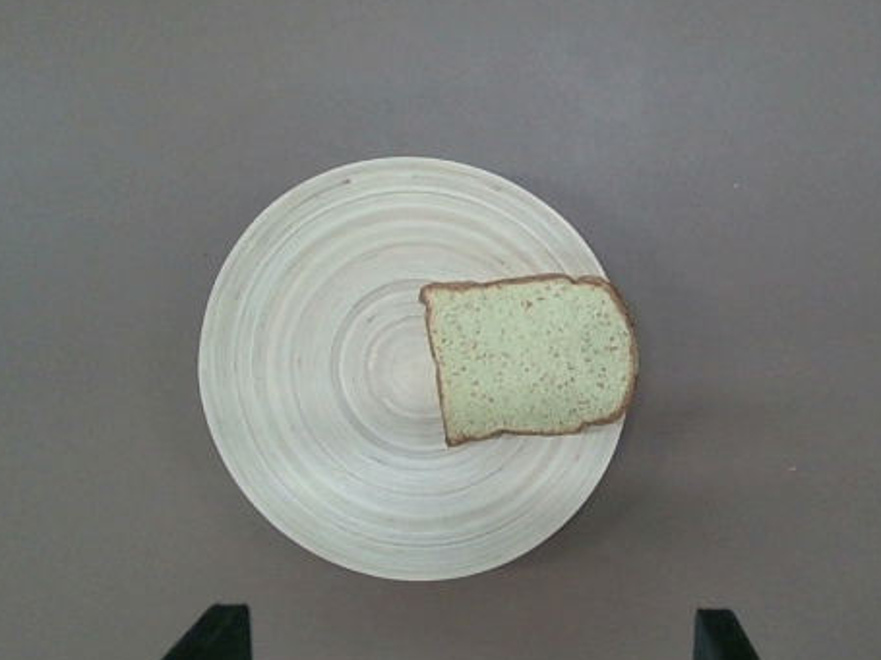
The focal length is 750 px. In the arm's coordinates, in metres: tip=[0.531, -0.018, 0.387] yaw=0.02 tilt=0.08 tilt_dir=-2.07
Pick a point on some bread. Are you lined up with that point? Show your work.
Bread: at (531, 351)
Going straight down, the gripper lands at: (528, 350)
Gap right in the picture ≈ 0.002 m
Gap up in the picture ≈ -0.001 m
Picture right, in the arm's axes = (cos(yaw), sin(yaw)) = (cos(0.02), sin(0.02)) = (1.000, 0.020)
Picture up, in the arm's axes = (-sin(yaw), cos(yaw)) = (-0.020, 1.000)
Move = gap right * picture right + gap up * picture up = 0.002 * (1.000, 0.020) + (-0.001) * (-0.020, 1.000) = (0.002, -0.001) m
Target = tip + move = (0.531, -0.018) + (0.002, -0.001) = (0.533, -0.019) m
Distance to move = sqrt(0.002^2 + (-0.001)^2) = 0.002 m
Lined up (within 0.02 m)? 0.002 < 0.02, so yes
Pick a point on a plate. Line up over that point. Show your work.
Plate: at (316, 370)
Going straight down, the gripper lands at: (528, 350)
Gap right in the picture ≈ -0.156 m
Gap up in the picture ≈ -0.019 m
Picture right, in the arm's axes = (cos(yaw), sin(yaw)) = (cos(0.02), sin(0.02)) = (1.000, 0.020)
Picture up, in the arm's axes = (-sin(yaw), cos(yaw)) = (-0.020, 1.000)
Move = gap right * picture right + gap up * picture up = -0.156 * (1.000, 0.020) + (-0.019) * (-0.020, 1.000) = (-0.156, -0.022) m
Target = tip + move = (0.531, -0.018) + (-0.156, -0.022) = (0.375, -0.040) m
Distance to move = sqrt((-0.156)^2 + (-0.022)^2) = 0.158 m
Lined up already (within 0.02 m)? 0.158 >= 0.02, so no
